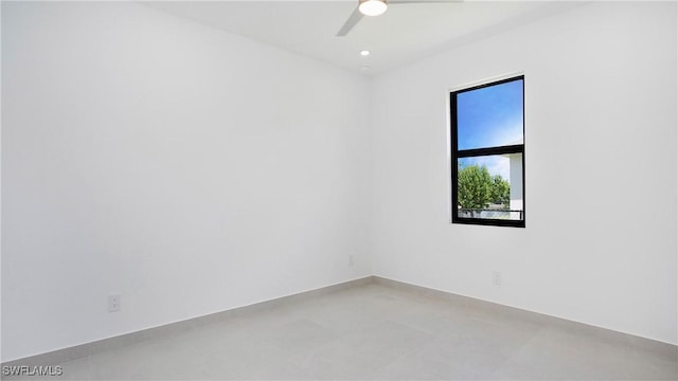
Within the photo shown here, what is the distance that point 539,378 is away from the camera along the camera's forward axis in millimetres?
2168

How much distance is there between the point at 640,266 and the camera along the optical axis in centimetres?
261

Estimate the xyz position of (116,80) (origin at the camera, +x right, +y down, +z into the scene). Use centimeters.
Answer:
(-165, -81, 270)

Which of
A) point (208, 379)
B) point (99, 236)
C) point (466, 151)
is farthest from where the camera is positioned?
point (466, 151)

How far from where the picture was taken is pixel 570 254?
9.66ft

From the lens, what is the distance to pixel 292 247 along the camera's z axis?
379 cm

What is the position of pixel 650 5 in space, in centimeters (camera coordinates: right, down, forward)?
(218, -129, 255)

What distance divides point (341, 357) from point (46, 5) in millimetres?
3058

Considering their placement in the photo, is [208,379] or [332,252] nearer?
[208,379]

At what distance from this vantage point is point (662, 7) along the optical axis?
98.7 inches

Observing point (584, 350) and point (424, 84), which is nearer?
point (584, 350)

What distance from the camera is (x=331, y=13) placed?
2.94m

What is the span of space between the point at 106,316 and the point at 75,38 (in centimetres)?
197

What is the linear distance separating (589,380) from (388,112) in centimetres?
320

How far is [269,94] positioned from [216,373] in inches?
97.6

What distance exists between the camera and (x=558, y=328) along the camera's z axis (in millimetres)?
2967

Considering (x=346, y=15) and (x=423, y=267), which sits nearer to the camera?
(x=346, y=15)

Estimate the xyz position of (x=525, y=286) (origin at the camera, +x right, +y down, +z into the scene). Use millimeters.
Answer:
(1640, 841, 3207)

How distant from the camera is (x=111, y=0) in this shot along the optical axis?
8.80 feet

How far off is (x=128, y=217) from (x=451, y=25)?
3079 mm

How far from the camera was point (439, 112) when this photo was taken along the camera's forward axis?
3895 mm

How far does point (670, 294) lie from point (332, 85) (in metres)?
3.48

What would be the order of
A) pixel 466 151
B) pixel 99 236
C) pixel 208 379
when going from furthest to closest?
pixel 466 151 > pixel 99 236 > pixel 208 379
